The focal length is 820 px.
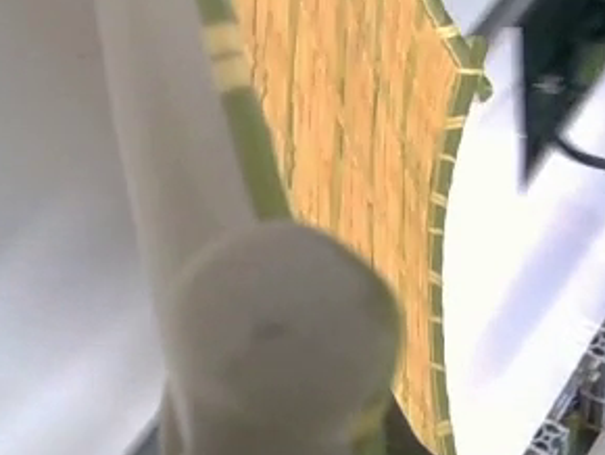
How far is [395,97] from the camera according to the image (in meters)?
0.264

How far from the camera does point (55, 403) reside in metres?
0.251

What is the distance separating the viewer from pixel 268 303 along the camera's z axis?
0.050 m

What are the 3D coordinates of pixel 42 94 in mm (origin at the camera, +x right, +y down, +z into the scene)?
(-63, -32, 207)

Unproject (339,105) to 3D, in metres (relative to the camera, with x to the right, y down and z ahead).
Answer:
(0.010, -0.034, 0.231)

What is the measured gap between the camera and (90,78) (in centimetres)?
21.6

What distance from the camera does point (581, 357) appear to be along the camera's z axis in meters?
0.829

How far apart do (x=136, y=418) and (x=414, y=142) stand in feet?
0.442

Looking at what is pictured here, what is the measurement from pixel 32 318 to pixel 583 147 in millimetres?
425

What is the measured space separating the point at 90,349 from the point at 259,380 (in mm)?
215

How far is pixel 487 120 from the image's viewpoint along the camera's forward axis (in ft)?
1.347

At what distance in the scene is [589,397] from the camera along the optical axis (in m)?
0.875

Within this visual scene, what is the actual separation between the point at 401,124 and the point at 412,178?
2.3 centimetres

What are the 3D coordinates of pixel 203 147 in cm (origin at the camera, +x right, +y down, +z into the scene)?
(-0.8, -0.6, 6.5)

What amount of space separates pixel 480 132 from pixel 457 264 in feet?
0.272

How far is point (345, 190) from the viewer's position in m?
0.242

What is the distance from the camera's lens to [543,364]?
2.320 feet
